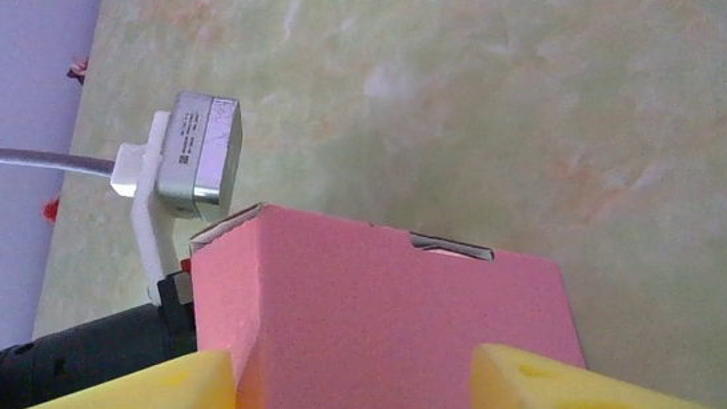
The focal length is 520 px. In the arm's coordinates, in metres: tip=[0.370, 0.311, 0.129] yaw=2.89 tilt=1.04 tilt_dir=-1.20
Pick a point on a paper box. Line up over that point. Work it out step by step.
Paper box: at (349, 321)
Going straight down, the gripper lands at: (406, 368)
Error right in the image ≈ -0.008 m
Error up in the image ≈ 0.009 m
Image right, in the arm's axes = (cos(yaw), sin(yaw)) = (cos(2.89), sin(2.89)) = (-0.969, 0.249)
Image up, in the arm's axes = (-sin(yaw), cos(yaw)) = (-0.249, -0.969)
Move = error right × image right + error up × image up = -0.008 × (-0.969, 0.249) + 0.009 × (-0.249, -0.969) = (0.006, -0.011) m
Target = tip + move = (0.370, 0.311) + (0.006, -0.011) = (0.376, 0.300) m
Length of the move = √(0.006² + (-0.011)²) = 0.013 m
Lined up already (within 0.02 m)? 0.013 < 0.02, so yes
